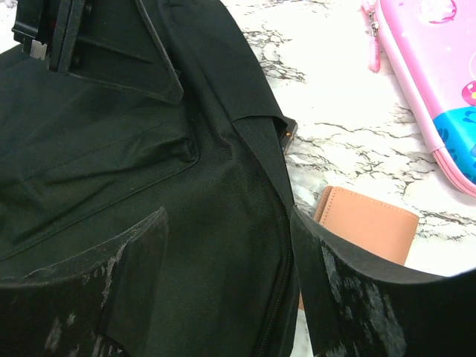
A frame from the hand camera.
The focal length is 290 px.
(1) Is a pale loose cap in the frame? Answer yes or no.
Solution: no
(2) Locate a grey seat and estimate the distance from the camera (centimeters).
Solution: grey seat not visible
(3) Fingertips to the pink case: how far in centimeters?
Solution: 20.8
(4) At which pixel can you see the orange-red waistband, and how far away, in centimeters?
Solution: not in view
